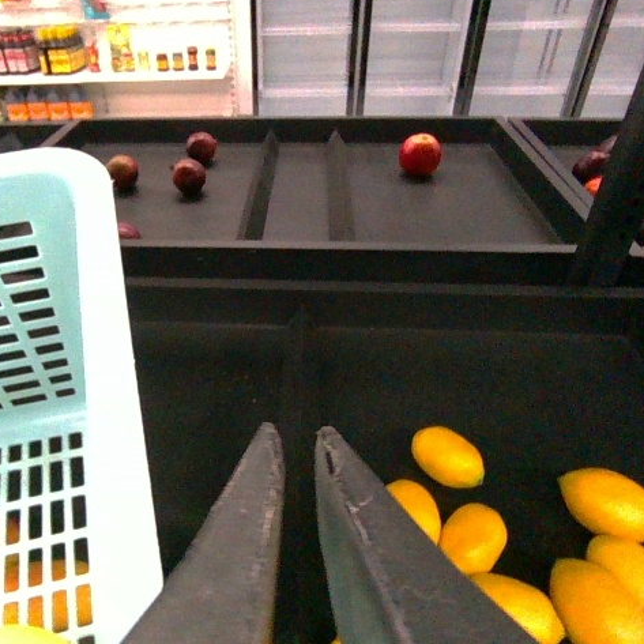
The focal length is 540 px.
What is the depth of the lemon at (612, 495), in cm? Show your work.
Real size ≈ 6.2 cm
Edges: (605, 532), (617, 473)
Apparent size = √((617 - 605)² + (532 - 473)²) = 60 px
Depth = focal length × real size / apparent size = 540 × 6.2 / 60 = 55.8 cm
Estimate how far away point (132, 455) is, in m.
0.179
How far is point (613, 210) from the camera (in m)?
0.724
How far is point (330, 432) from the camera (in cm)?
9.4
